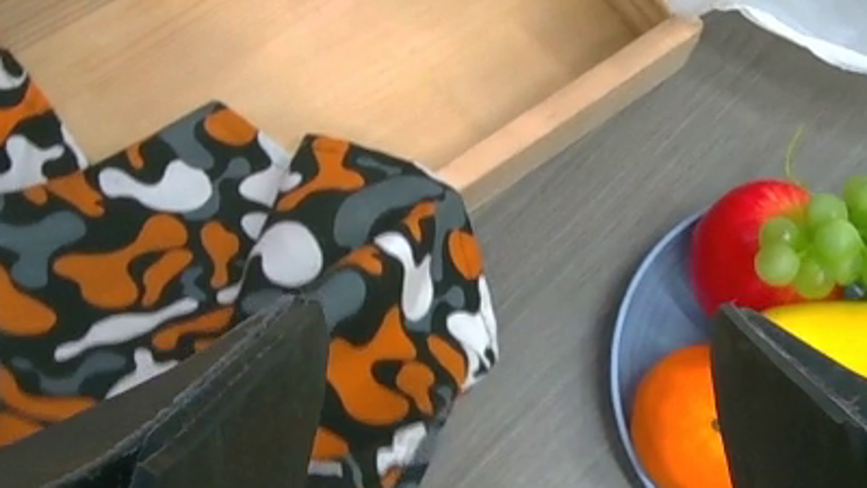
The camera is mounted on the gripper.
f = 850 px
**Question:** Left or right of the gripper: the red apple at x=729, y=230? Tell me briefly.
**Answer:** Going by the photo, right.

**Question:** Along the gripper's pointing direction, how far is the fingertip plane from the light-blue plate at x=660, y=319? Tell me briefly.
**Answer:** Approximately 172 mm.

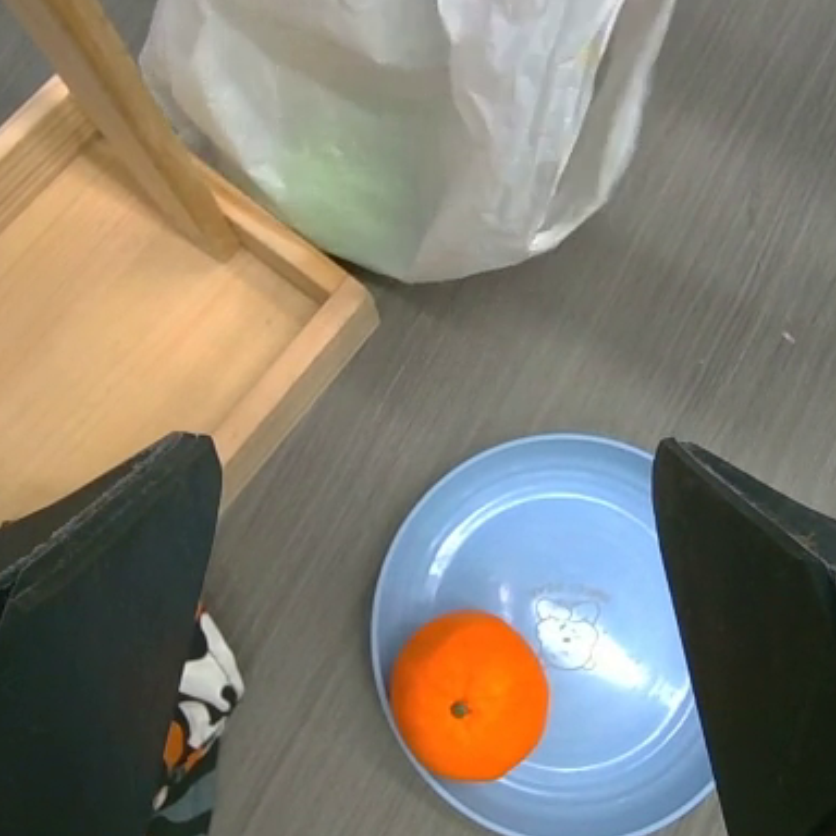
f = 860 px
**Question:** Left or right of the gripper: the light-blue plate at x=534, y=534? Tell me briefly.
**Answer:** Going by the photo, right.

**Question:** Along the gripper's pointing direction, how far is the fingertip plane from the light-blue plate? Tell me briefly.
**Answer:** Approximately 137 mm.

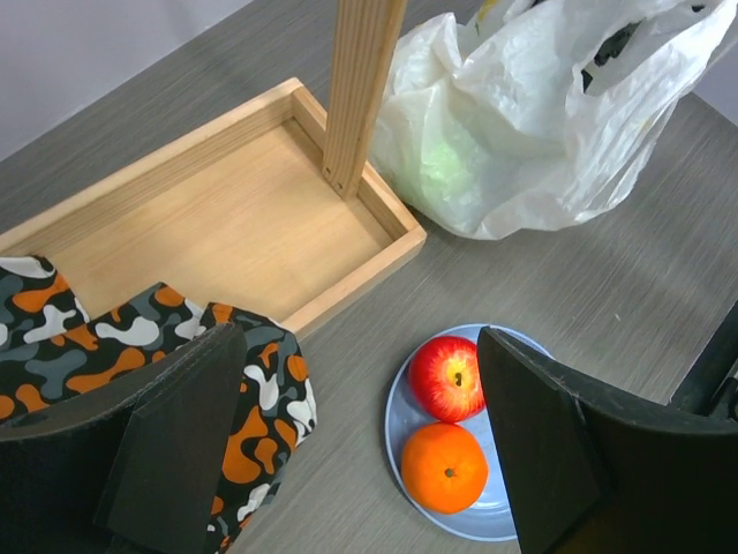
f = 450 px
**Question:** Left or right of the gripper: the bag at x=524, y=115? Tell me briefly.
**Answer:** Going by the photo, right.

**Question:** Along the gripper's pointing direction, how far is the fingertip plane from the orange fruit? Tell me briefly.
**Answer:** Approximately 35 mm.

